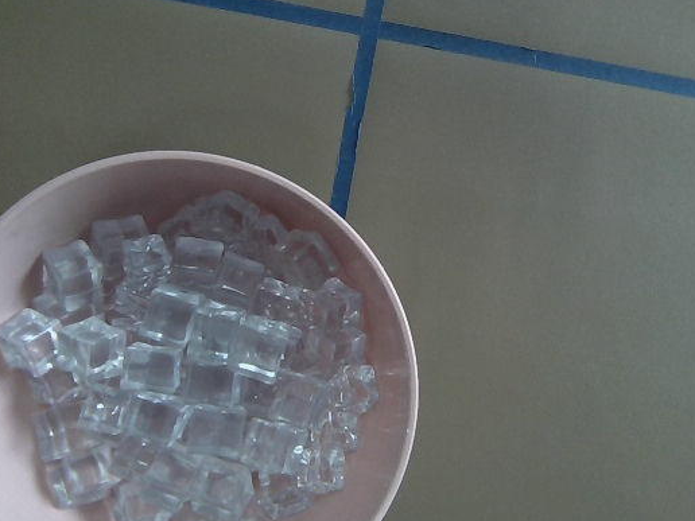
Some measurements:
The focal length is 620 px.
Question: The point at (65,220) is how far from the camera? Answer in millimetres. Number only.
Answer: 289

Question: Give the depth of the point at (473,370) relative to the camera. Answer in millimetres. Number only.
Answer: 355

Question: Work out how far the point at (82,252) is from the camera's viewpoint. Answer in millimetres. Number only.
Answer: 306

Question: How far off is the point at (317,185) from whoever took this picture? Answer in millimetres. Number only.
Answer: 355

